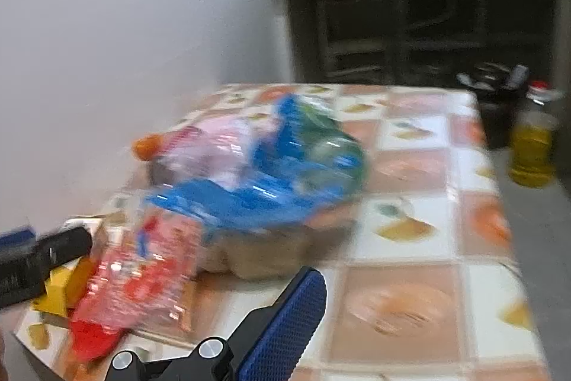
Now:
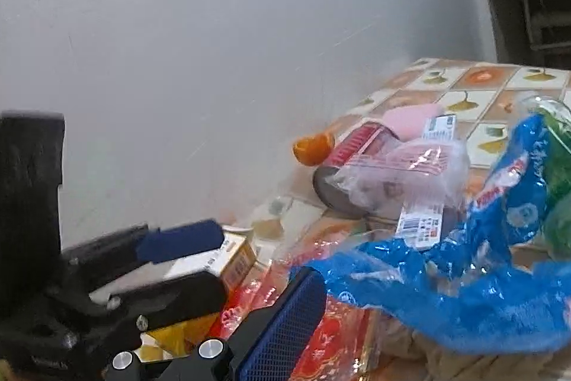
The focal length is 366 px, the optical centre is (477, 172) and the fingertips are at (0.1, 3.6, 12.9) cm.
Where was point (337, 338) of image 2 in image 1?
[173, 270]
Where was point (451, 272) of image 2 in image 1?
[244, 202]
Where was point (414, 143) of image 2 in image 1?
[218, 131]
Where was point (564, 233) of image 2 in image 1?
[314, 173]
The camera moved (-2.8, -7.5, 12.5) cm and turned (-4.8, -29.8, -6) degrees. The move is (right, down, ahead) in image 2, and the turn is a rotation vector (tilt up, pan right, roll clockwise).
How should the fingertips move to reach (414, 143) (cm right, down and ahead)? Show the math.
In image 1: (218, 131)
Lens distortion: too large to triangulate
Estimated depth: about 28.5 cm
Right of the camera = (x - centre x) * depth / focal length = (414 - 477) * 28.5 / 366 = -4.9 cm
Down from the camera = (y - centre y) * depth / focal length = (143 - 172) * 28.5 / 366 = -2.3 cm
Offset = (right, down, depth) - fingertips = (-4.9, -2.3, 28.5) - (0.1, 3.6, 12.9) = (-5.0, -5.9, 15.6) cm
If I closed now, would that point be between the fingertips? no
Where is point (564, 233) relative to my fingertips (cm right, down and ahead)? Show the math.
In image 1: (314, 173)
Lens distortion: large, but it has little effect on this depth
Corrected for the turn = (314, 173) rotated by (4.8, 29.8, 6) degrees = (516, 137)
Disparity in y = 137 - 233 = -96 px
Pixels from centre = 137 - 172 = -35 px
Depth = (focal length * move down - pixels from centre * move ahead) / disparity = (366 * (-7.5) - (-35) * 12.5) / (-96) = (-2745 - (-437.5)) / (-96) = -2307.5 / (-96) = 24.0 cm
Right of the camera: about 5.9 cm
Down from the camera: about 4.1 cm
Offset = (right, down, depth) - fingertips = (5.9, 4.1, 24.0) - (0.1, 3.6, 12.9) = (5.8, 0.5, 11.1) cm
If I closed now, would that point be between the fingertips? no
